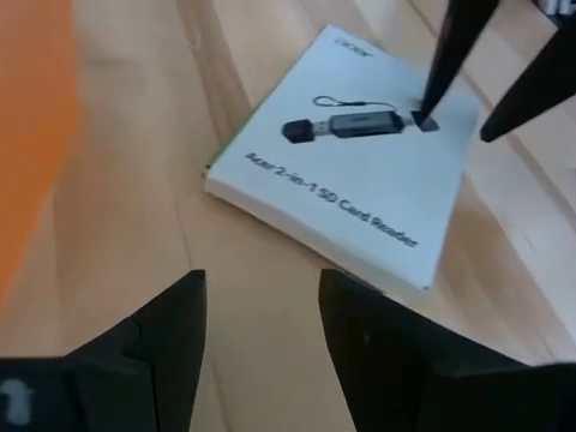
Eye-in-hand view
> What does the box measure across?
9.1 cm.
